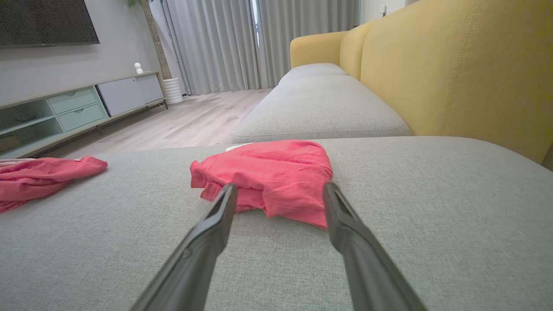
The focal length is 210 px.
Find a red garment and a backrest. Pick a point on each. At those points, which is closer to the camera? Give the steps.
Red garment: at (49, 173), depth ≈ 35.4 cm
Backrest: at (458, 59), depth ≈ 46.0 cm
Comparison: 35.4 < 46.0
Closer: red garment
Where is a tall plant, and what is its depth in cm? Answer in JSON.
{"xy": [166, 72], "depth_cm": 307.6}
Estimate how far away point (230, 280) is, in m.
0.192
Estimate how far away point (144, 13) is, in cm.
271.6
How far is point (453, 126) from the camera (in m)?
0.516
